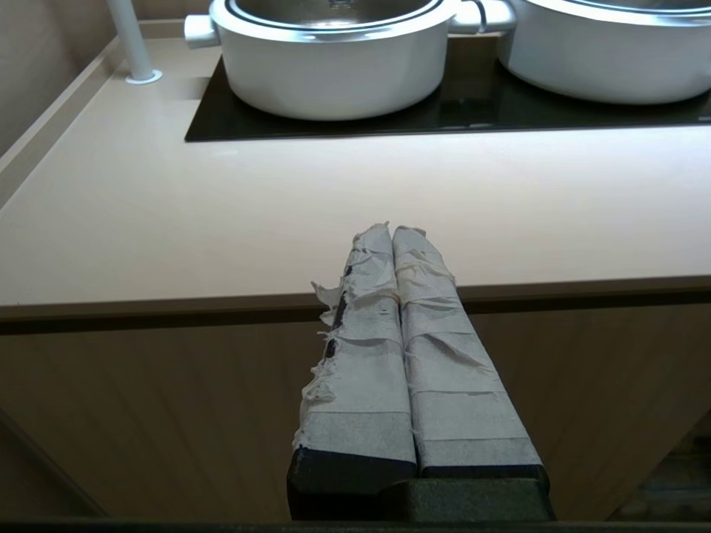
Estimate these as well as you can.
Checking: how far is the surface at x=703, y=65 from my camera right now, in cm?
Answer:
62.7
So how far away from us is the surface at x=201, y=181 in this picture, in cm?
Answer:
55.8
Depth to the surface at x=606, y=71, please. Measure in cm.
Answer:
63.0
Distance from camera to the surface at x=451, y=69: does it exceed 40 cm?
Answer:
Yes.
